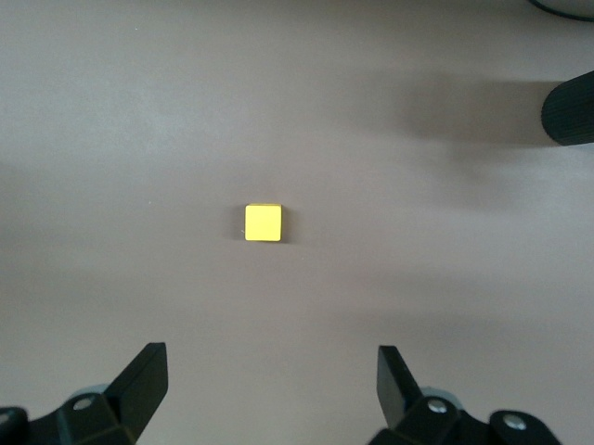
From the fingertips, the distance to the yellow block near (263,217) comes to 0.344 m.
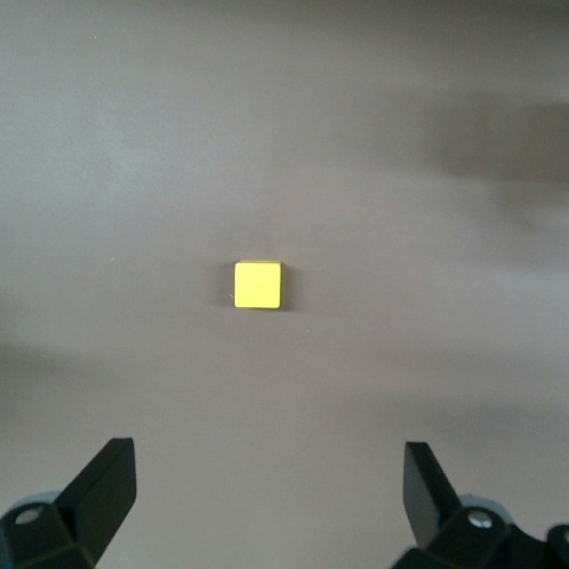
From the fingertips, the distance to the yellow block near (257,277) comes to 0.344 m.
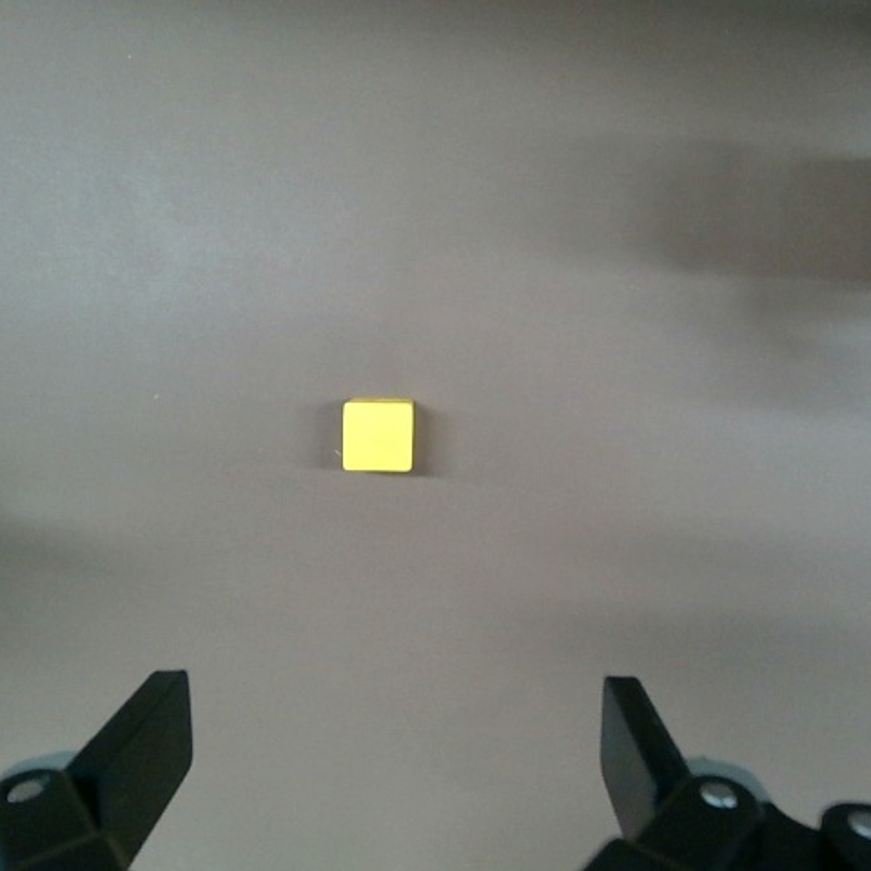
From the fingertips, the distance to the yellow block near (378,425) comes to 0.344 m.
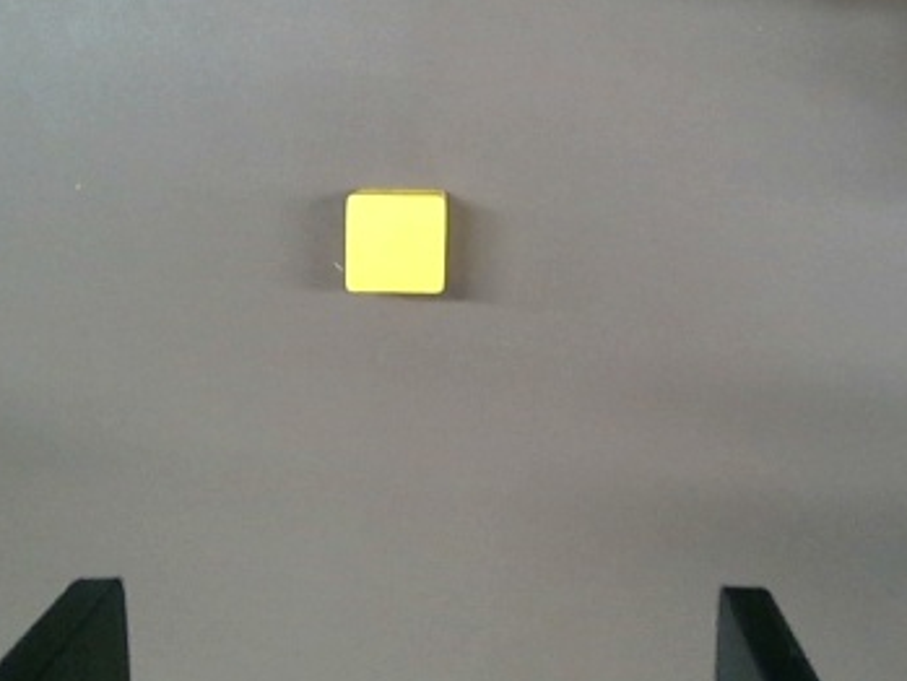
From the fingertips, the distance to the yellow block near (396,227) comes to 0.344 m.
